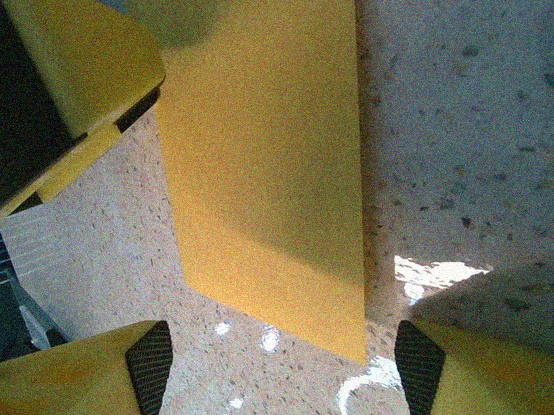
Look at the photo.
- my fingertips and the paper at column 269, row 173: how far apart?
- 5.0 centimeters.
